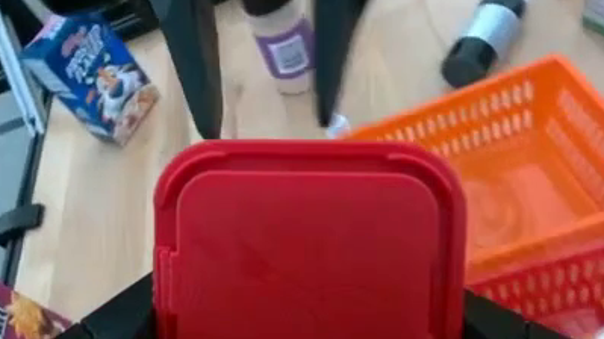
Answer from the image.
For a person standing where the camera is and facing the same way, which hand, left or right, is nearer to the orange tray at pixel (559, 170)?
Right.

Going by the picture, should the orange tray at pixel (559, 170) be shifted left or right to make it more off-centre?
Right.

